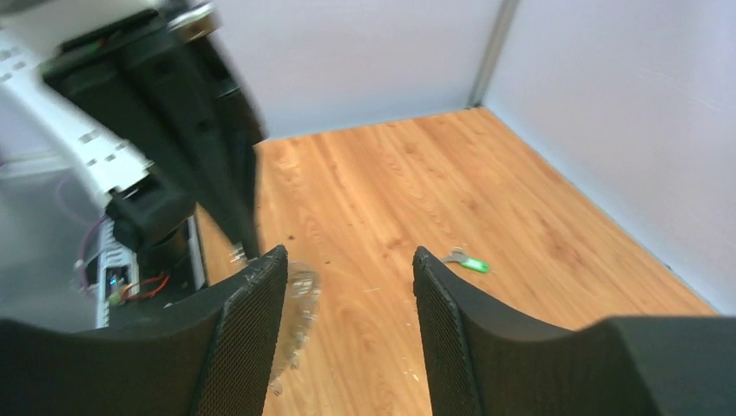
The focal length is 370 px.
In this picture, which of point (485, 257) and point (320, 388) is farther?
point (485, 257)

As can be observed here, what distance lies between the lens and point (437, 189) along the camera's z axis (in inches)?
27.95

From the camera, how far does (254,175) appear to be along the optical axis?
0.245 m

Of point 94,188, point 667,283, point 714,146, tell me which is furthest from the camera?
point 667,283

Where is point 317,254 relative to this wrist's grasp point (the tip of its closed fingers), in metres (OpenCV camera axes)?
(-0.066, 0.055, 0.423)

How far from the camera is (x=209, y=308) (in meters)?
0.085

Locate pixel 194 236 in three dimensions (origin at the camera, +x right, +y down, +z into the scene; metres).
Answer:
(-0.259, 0.046, 0.567)

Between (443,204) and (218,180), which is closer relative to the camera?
(218,180)

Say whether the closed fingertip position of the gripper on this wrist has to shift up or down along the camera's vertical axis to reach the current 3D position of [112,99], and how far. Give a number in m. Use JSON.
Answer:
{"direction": "up", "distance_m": 0.066}

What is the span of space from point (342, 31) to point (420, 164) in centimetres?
30.3

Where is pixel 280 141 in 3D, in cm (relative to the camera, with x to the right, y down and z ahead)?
(-17.0, -13.0, 75.7)

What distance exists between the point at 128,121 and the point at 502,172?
715 millimetres

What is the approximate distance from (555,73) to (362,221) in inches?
20.47

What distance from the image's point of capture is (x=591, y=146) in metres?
0.730

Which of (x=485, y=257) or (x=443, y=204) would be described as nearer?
(x=485, y=257)

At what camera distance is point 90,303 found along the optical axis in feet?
1.558

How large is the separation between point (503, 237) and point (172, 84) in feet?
1.916

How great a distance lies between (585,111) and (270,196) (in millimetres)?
626

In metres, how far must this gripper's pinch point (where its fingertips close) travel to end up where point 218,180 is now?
0.091

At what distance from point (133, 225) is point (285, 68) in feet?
1.453

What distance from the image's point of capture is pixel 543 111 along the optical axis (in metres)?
0.816

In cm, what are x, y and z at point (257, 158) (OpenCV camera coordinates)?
(-7.2, -3.2, 25.1)

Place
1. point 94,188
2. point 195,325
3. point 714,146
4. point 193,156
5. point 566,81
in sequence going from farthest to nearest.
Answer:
point 566,81 > point 714,146 > point 94,188 > point 193,156 > point 195,325

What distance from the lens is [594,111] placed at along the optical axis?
0.711m

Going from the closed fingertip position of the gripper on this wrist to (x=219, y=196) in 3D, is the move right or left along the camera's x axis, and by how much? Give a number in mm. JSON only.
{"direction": "left", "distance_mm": 72}

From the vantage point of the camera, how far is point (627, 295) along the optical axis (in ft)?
1.909

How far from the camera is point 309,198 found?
655 mm
